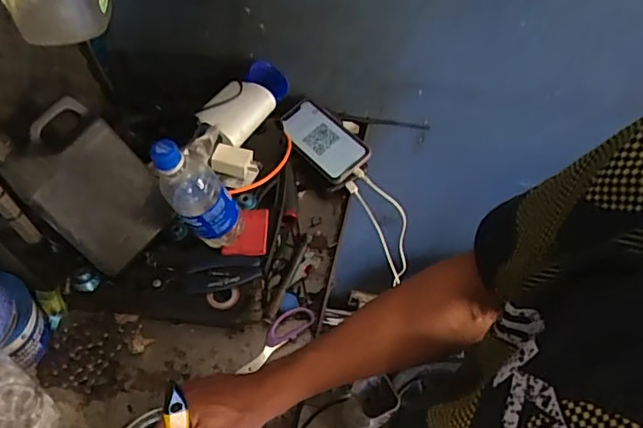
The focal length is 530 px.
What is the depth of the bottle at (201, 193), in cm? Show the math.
Endpoints: (157, 140), (232, 243)
Actual size ≈ 15.1 cm
Size in pixels = sqrt((232 - 157)^2 + (243 - 140)^2) = 127 px
Distance from the camera = focal length * actual size / size in pixels = 530 * 15.1 / 127 = 63.0 cm
